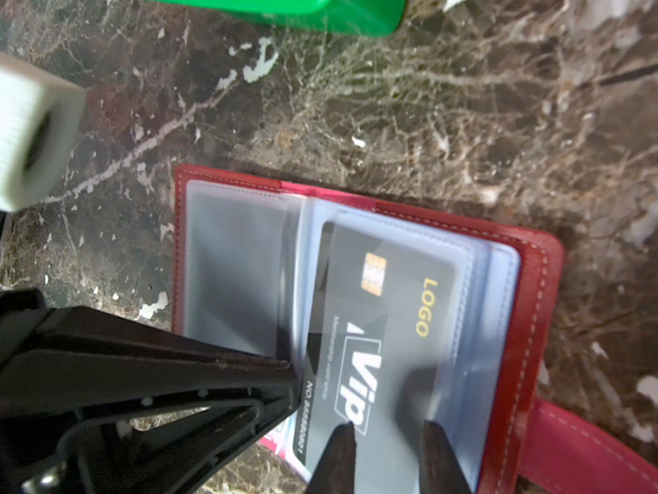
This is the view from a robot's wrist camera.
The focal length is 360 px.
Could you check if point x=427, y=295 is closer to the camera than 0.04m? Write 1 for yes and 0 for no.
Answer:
0
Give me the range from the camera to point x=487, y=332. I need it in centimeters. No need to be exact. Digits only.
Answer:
9
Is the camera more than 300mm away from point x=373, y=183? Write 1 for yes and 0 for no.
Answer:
0
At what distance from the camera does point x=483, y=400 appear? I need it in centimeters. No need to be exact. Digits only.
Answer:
9
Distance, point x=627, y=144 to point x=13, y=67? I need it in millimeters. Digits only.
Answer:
141
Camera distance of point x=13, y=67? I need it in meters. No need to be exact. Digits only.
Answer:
0.09
